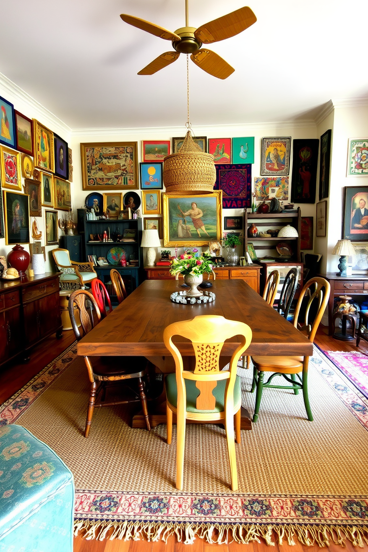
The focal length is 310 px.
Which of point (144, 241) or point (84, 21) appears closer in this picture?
point (84, 21)

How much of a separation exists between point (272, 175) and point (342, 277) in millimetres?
2143

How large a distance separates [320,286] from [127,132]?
14.6 ft

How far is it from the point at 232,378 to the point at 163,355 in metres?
0.40

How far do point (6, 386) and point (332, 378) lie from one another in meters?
3.08

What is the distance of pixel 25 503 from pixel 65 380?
2043 mm

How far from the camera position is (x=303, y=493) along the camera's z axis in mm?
1650

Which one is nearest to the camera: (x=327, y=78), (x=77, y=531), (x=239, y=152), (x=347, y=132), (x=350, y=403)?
(x=77, y=531)

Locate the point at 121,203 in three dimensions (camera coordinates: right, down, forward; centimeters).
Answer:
(-110, -128, 554)

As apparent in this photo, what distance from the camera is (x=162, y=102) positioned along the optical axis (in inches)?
171

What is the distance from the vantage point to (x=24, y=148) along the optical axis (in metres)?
4.00

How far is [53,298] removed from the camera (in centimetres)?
394

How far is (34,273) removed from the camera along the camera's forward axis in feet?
12.7

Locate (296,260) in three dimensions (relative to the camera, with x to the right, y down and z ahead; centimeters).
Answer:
(183, -25, 509)

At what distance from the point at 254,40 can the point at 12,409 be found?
3883mm

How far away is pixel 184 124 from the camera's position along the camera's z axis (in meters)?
5.28

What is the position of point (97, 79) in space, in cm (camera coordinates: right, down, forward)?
(-101, -228, 365)

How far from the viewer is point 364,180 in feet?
14.9

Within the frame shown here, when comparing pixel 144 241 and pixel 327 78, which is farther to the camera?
pixel 144 241

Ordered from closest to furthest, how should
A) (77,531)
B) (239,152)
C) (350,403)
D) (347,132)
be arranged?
(77,531) < (350,403) < (347,132) < (239,152)

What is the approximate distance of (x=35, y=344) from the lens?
3.49m

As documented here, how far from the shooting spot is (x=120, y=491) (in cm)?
169
